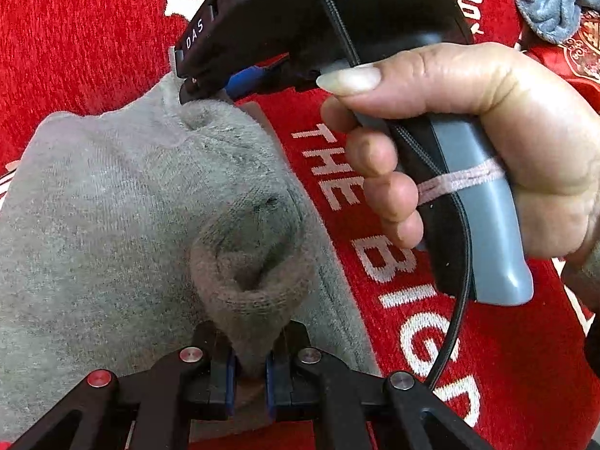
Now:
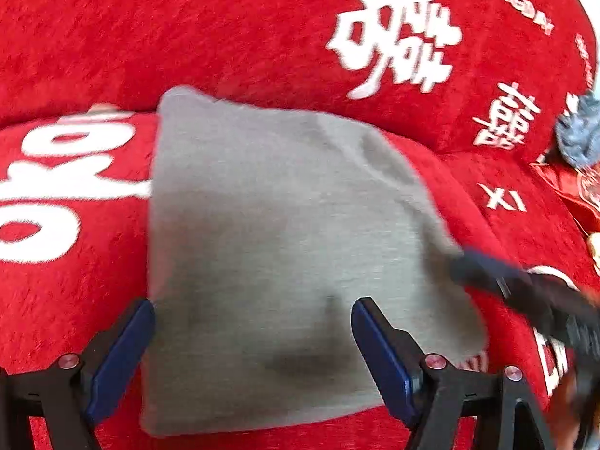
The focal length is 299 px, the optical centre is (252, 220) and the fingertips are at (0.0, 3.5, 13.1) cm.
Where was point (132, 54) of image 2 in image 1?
[5, 112]
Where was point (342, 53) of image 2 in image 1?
[182, 14]
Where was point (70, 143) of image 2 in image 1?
out of view
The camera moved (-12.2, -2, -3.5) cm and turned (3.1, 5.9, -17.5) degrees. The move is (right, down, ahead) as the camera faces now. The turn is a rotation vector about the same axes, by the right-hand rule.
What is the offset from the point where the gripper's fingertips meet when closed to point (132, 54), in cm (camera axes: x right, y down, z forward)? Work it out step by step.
Match in image 1: (5, 112)
Lens distortion: too large to triangulate
Depth by eye ≈ 23.7 cm
Right of the camera ≈ -11.4 cm
Down from the camera ≈ -15.8 cm
Offset = (right, down, depth) - fingertips = (-11.4, -15.8, 23.7) - (0.0, 3.5, 13.1) = (-11.4, -19.3, 10.6) cm
If I closed now, would that point be between the fingertips? no
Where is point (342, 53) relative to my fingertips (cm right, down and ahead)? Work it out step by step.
Match in image 1: (182, 14)
Lens distortion: too large to triangulate
Depth by eye ≈ 26.7 cm
Right of the camera ≈ 9.4 cm
Down from the camera ≈ -17.4 cm
Offset = (right, down, depth) - fingertips = (9.4, -17.4, 26.7) - (0.0, 3.5, 13.1) = (9.4, -20.9, 13.6) cm
If I closed now, would that point be between the fingertips? no
